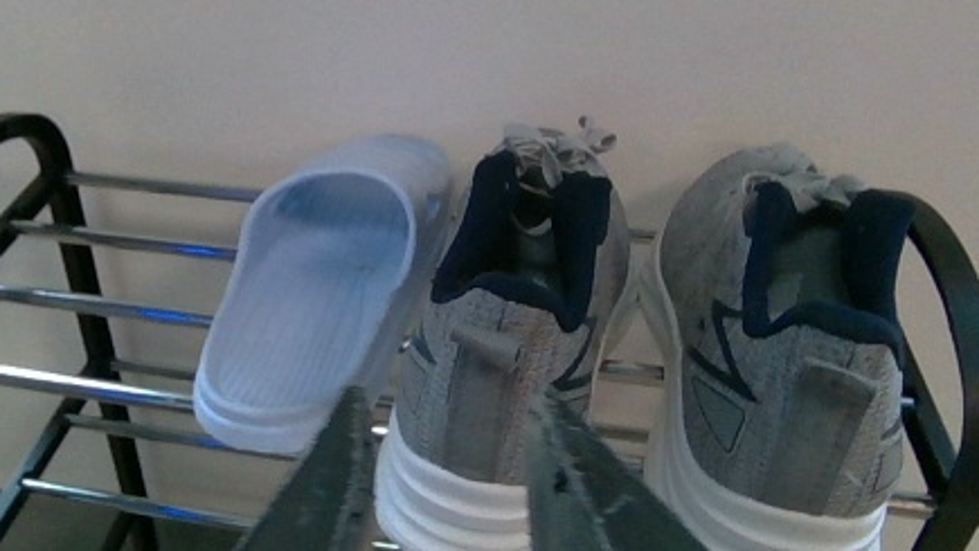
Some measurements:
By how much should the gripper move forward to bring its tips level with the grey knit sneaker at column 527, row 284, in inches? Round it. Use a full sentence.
Along the gripper's pointing direction, the grey knit sneaker at column 527, row 284 lies ahead of the fingertips by 6 inches.
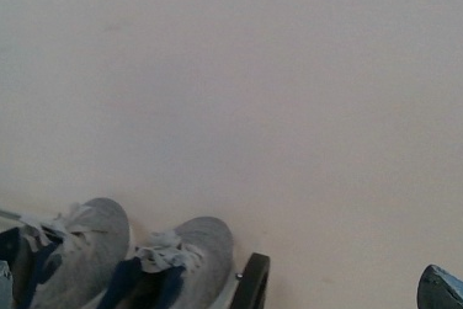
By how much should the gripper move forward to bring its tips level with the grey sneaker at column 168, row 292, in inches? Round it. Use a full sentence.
Along the gripper's pointing direction, the grey sneaker at column 168, row 292 lies ahead of the fingertips by 8 inches.
